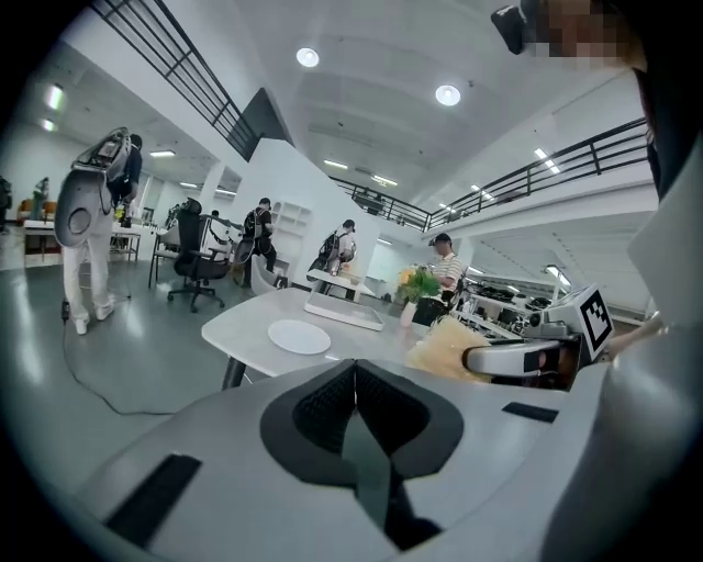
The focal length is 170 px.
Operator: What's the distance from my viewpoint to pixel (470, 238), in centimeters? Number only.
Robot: 315.2
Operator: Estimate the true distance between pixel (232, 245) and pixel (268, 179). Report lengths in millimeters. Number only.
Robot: 1878
